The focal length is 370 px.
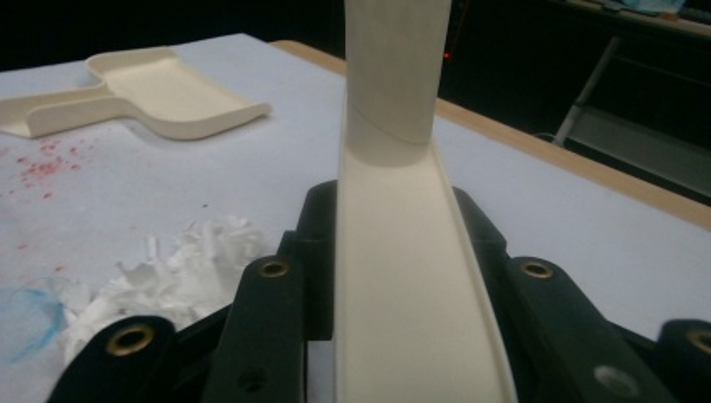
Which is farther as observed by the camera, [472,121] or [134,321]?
[472,121]

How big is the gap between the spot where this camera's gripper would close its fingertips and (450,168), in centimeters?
23.1

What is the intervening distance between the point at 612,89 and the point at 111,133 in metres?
1.555

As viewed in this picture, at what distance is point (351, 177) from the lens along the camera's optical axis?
93mm

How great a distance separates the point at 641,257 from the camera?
0.269 meters

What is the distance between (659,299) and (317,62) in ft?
1.538

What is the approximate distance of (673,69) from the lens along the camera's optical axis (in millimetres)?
1176

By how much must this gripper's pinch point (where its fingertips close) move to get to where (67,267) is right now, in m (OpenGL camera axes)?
(-0.162, -0.029, -0.081)

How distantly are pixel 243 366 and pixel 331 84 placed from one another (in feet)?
1.390

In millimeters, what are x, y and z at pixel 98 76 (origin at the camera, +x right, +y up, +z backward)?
(-232, 113, -327)

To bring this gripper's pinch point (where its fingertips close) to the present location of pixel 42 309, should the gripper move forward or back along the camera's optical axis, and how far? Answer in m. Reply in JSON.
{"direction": "forward", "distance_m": 0.061}

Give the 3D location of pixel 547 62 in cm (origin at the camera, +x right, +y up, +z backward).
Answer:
(76.5, 54.9, -143.9)

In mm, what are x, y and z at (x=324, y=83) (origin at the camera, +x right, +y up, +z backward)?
(-37, 143, -441)

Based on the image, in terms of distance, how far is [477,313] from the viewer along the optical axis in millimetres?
68

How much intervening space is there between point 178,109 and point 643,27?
1023 mm

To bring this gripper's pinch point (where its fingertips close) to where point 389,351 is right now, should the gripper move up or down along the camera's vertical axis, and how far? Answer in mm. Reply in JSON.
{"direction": "down", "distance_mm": 20}

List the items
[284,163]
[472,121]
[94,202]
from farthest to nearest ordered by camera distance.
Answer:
[472,121], [284,163], [94,202]

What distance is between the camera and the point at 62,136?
0.282 meters

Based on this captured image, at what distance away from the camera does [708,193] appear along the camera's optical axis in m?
1.247

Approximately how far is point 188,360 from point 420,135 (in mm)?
72

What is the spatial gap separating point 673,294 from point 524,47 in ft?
4.949

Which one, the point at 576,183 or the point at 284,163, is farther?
the point at 576,183

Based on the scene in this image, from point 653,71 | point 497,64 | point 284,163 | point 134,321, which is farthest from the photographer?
point 497,64

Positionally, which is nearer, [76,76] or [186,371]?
[186,371]

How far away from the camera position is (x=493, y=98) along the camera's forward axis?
65.38 inches

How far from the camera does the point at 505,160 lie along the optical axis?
1.167 feet

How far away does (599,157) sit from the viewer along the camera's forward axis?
1.426 metres
